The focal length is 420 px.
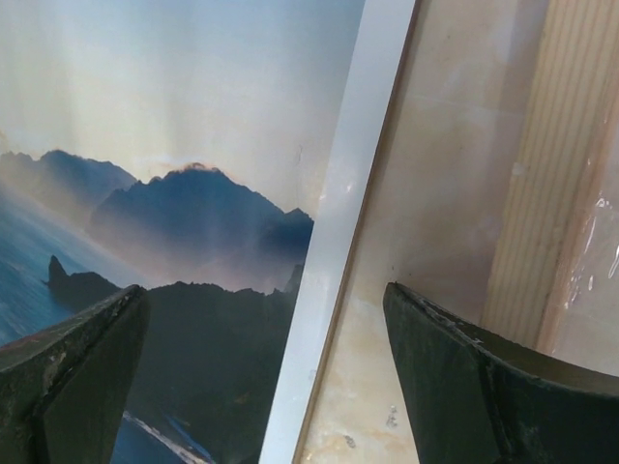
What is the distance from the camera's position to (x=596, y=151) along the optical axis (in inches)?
4.57

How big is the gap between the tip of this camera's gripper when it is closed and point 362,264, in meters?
0.037

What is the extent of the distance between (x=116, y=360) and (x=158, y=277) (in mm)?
101

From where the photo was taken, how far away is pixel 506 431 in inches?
3.03

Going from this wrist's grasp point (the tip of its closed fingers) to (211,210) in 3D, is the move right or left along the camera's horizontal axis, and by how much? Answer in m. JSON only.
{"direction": "left", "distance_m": 0.029}

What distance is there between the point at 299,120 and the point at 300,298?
0.231ft

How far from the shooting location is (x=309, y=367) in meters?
0.178

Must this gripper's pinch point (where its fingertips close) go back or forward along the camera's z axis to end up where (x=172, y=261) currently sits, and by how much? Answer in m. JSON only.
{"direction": "forward", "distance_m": 0.056}

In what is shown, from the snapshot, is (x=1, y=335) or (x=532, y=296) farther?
(x=1, y=335)

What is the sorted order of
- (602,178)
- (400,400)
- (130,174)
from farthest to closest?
(130,174), (400,400), (602,178)

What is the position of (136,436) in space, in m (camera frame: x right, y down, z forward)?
(-0.110, 0.131, 0.257)

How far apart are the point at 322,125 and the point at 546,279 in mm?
87

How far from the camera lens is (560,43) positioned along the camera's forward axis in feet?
0.375

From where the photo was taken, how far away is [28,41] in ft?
0.724

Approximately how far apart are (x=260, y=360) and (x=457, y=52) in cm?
14.5

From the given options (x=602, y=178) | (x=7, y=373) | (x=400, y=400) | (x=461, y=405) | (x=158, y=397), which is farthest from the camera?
(x=158, y=397)

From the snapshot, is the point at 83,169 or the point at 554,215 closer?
the point at 554,215

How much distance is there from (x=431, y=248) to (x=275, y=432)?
119mm

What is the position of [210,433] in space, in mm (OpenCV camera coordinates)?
(-54, 109, 220)

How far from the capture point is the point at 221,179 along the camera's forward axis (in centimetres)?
17.8

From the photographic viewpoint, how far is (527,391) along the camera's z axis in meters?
0.071

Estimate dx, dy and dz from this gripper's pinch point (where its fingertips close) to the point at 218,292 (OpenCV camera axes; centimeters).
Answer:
(-2.8, 0.7, 4.6)

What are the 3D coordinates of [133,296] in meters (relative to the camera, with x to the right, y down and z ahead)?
(-0.056, 0.021, 0.129)

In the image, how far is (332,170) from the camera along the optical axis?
153mm

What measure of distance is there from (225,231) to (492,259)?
106mm

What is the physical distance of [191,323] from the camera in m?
0.208

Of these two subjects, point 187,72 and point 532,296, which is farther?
point 187,72
